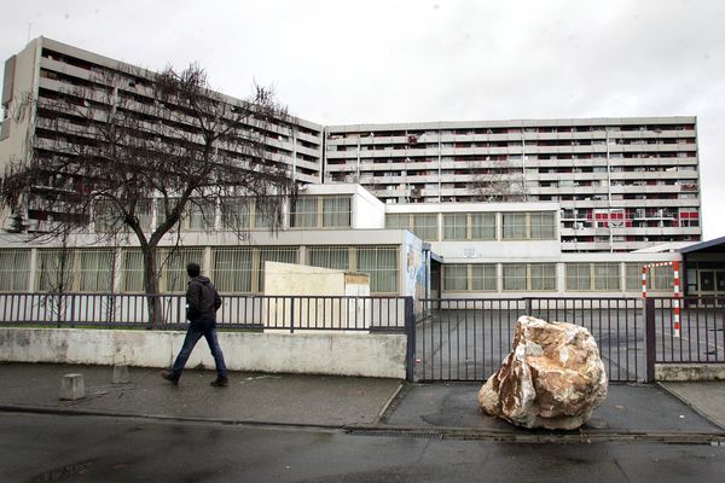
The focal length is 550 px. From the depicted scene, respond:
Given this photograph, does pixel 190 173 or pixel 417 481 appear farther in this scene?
pixel 190 173

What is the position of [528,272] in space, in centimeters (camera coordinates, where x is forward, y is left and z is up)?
(3484, -1057, -196)

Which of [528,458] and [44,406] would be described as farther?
[44,406]

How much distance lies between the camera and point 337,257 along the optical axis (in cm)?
2436

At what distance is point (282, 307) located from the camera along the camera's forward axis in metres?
10.2

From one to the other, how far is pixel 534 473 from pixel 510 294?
3083 centimetres

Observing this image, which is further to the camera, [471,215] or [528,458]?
[471,215]

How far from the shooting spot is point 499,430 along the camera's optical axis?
21.0ft

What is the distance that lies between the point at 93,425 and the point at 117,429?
1.40 feet

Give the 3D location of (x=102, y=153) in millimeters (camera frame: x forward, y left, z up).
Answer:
(15680, 7457, 2509)

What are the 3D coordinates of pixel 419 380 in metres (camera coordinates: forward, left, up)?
(9.16, -0.96, -2.33)

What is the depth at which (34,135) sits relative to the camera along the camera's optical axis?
18.6 metres

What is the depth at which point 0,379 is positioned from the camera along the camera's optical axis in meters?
9.55

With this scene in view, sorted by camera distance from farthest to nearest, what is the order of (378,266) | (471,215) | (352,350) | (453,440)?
(471,215), (378,266), (352,350), (453,440)

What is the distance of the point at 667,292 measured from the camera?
115 ft

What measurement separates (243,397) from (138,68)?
14.3m

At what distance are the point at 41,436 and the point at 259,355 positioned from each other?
4066mm

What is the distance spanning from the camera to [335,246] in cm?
2438

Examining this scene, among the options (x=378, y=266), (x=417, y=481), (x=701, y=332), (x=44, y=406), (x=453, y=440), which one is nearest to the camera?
(x=417, y=481)

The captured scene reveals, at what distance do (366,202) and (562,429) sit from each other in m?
23.1

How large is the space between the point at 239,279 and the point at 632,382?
19502 mm

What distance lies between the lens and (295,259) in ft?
81.2

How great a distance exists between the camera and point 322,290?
40.0ft
